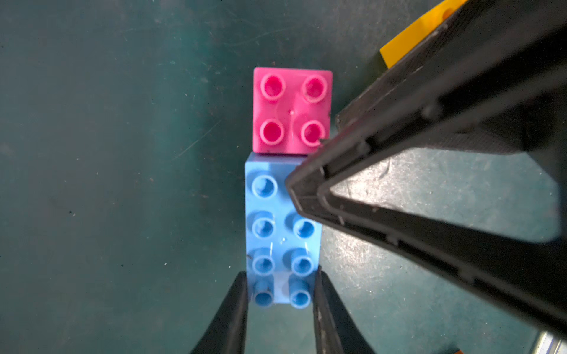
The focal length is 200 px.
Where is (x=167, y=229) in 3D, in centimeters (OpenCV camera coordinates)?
(-8.0, 3.8, 14.0)

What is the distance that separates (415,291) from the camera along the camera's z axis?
0.159 meters

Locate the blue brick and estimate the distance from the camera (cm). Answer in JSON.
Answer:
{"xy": [282, 233], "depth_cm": 8.5}

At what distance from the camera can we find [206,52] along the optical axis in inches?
4.87

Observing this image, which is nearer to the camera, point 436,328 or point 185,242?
point 185,242

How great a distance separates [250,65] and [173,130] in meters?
0.064

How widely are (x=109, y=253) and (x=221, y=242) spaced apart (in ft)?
0.262

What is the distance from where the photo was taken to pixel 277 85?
81 mm

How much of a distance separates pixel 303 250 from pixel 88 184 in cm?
15.0

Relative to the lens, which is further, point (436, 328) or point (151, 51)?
point (436, 328)

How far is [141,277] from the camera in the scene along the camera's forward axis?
14.5 cm

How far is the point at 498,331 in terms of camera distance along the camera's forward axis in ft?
0.558

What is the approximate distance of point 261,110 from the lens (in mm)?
83

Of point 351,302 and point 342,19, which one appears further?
point 351,302

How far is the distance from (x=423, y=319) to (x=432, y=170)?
0.117 metres

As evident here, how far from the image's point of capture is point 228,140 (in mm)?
132

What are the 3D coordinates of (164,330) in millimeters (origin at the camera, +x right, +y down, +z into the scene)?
(-89, 114, 153)

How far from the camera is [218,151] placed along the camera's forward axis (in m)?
0.133
